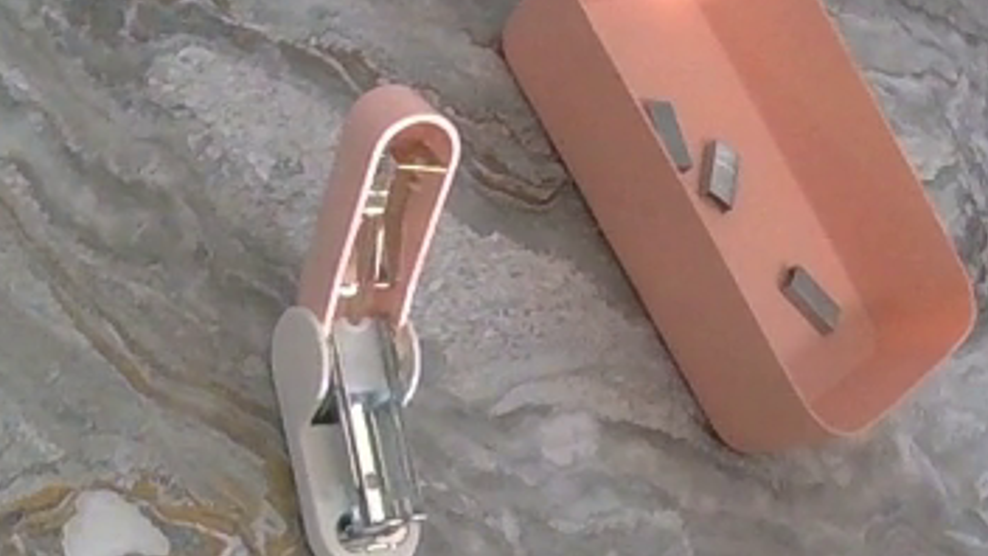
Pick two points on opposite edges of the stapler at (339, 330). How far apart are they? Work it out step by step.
Physical span ≈ 3.3 cm
Endpoints: (276, 324), (415, 338)
Span in the image = √((415 - 276)² + (338 - 324)²) = 140 px
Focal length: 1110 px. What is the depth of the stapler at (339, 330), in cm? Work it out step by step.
Depth = focal length · physical span / span in the image = 1110 · 3.3 / 140 = 26.2 cm
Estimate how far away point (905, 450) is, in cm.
44.0
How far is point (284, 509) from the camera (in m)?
0.263
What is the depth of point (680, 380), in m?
0.367
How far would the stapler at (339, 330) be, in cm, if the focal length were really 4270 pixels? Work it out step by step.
Depth = focal length · physical span / span in the image = 4270 · 3.3 / 140 = 100.7 cm
